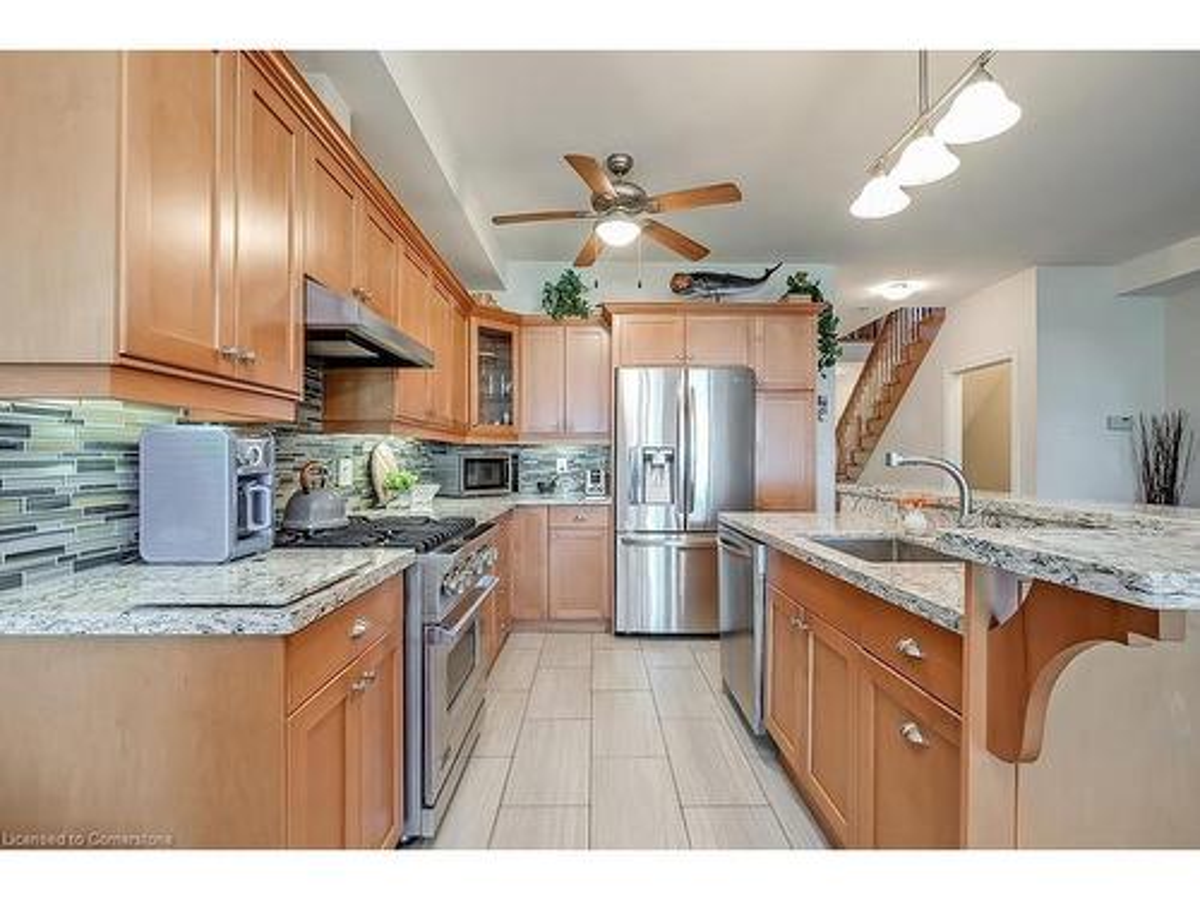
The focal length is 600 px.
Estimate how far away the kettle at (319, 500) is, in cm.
218.2
